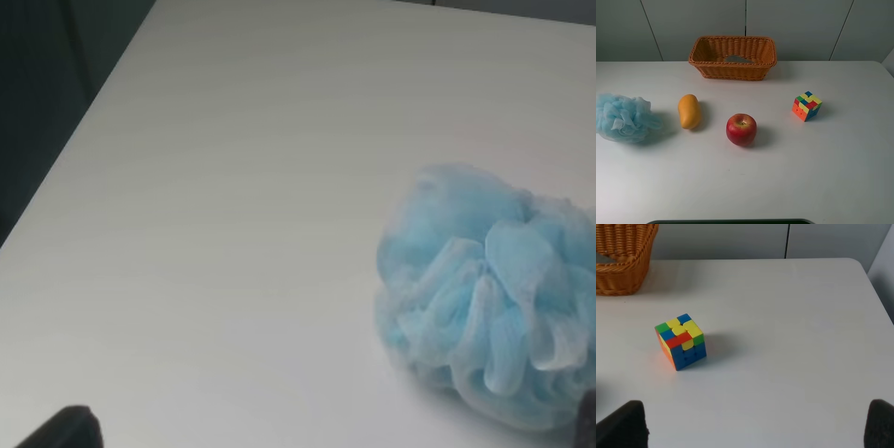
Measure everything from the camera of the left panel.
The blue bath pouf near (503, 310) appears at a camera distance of 281 millimeters.
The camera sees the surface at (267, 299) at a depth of 400 millimeters.
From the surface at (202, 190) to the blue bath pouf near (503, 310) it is 261 millimeters.
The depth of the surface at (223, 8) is 652 millimeters.
